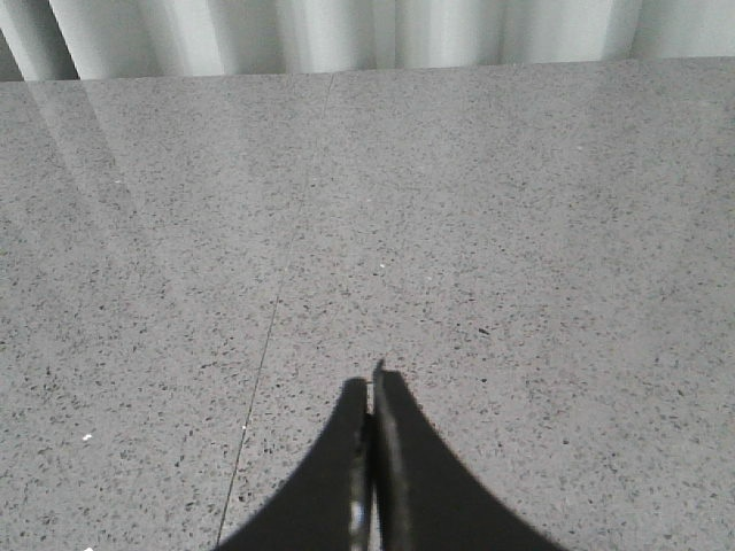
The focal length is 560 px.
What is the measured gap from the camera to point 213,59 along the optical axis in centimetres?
59.4

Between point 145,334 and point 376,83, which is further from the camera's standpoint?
point 376,83

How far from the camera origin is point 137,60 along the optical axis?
0.63m

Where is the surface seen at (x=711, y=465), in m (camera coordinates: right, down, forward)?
(0.155, 0.091, 0.254)

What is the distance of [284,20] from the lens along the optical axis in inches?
23.50

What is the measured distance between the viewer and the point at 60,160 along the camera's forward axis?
491 millimetres

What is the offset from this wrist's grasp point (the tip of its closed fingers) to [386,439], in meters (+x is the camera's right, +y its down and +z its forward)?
(0.001, -0.005, -0.029)

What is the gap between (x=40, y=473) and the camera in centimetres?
27.1

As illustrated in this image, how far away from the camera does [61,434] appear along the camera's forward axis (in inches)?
11.26

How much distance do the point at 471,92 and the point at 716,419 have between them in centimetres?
36.3

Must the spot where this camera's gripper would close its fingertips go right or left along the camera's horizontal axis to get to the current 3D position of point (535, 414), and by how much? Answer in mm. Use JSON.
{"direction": "right", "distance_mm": 81}

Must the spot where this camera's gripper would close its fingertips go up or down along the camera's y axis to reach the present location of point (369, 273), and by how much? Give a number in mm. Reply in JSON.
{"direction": "up", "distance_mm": 25}

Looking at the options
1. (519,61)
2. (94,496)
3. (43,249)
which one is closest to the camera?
(94,496)

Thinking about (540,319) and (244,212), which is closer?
(540,319)

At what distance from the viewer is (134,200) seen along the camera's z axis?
0.44 metres

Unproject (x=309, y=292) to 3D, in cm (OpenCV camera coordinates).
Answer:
(-3.4, 1.9, 35.1)

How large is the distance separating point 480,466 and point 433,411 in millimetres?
35

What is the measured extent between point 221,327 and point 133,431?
2.90 inches

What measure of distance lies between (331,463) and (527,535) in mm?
29

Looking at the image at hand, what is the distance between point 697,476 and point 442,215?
21.7 cm

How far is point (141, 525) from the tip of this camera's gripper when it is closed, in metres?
0.19

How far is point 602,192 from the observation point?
0.41 meters

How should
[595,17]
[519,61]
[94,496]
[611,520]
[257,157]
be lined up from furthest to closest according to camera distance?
[519,61] → [595,17] → [257,157] → [94,496] → [611,520]

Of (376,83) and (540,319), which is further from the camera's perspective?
(376,83)

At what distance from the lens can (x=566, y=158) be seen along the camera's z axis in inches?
17.53

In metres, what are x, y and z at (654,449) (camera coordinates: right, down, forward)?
(0.133, 0.086, 0.262)

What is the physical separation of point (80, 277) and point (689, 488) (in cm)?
36.2
